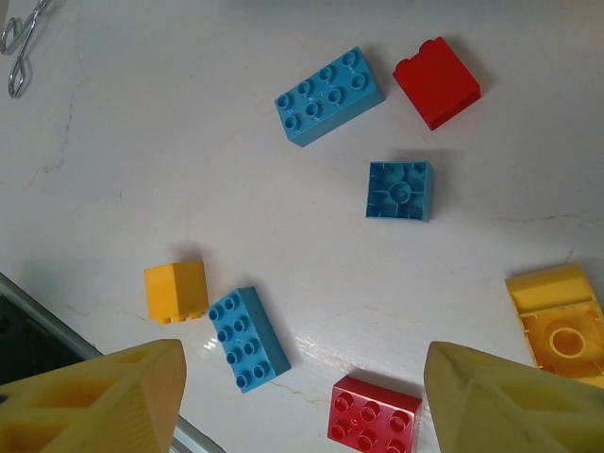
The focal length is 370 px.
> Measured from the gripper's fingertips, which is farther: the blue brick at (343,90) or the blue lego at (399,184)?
the blue brick
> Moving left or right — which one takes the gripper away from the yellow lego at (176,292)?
right
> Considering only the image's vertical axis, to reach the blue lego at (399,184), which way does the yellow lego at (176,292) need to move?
up
